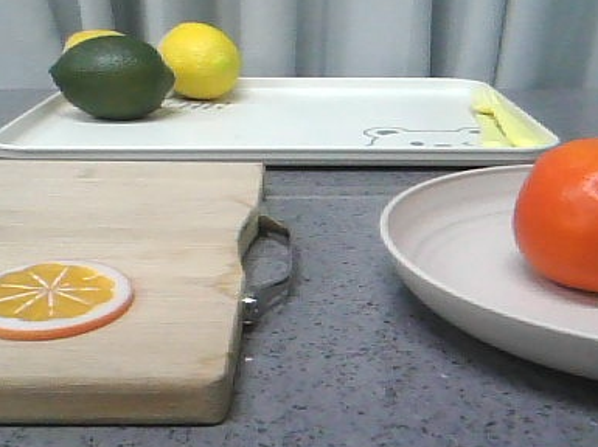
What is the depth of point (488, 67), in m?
0.753
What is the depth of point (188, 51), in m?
0.647
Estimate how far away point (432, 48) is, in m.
0.785
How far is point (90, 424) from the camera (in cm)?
23.1
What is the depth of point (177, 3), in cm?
74.7
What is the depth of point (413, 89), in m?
0.715
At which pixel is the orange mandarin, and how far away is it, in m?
(597, 214), 0.280 m
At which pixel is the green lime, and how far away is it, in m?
(109, 78), 0.572 m
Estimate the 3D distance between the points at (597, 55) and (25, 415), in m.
0.766
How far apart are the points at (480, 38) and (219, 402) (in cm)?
61.5
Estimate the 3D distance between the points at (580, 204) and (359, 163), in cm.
21.6
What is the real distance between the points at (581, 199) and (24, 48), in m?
0.615
